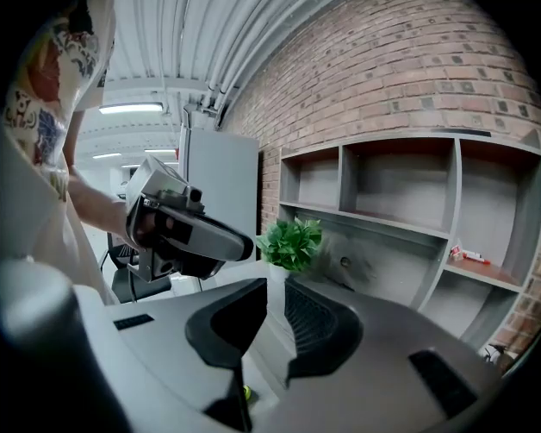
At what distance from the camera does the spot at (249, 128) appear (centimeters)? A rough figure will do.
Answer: 123 centimeters
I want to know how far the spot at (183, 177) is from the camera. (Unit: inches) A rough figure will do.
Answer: 28 inches
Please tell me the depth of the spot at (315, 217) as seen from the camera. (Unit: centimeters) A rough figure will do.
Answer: 61 centimeters
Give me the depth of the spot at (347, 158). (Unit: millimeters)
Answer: 361 millimeters
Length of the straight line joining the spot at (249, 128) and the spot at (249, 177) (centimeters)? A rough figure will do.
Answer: 70 centimeters
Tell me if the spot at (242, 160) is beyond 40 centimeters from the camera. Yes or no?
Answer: yes
